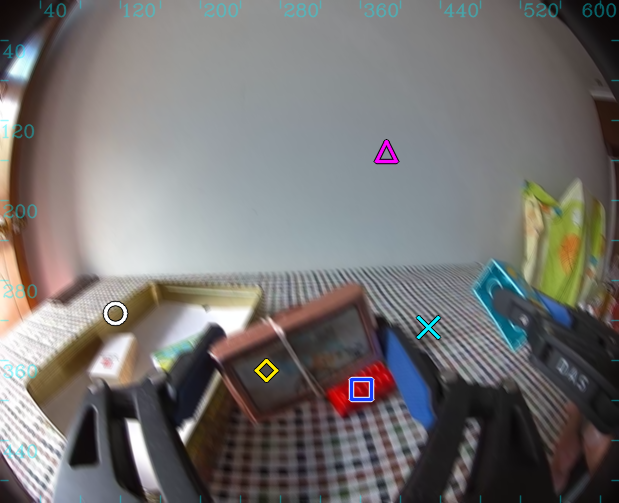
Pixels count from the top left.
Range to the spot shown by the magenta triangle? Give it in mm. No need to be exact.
441

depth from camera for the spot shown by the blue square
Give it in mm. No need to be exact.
194

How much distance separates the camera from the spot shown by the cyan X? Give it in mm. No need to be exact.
308

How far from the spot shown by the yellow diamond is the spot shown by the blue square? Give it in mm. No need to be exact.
139

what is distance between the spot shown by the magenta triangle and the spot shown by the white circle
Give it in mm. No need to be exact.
567

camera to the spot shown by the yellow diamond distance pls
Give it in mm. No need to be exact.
94

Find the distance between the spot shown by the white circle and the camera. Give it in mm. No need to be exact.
247

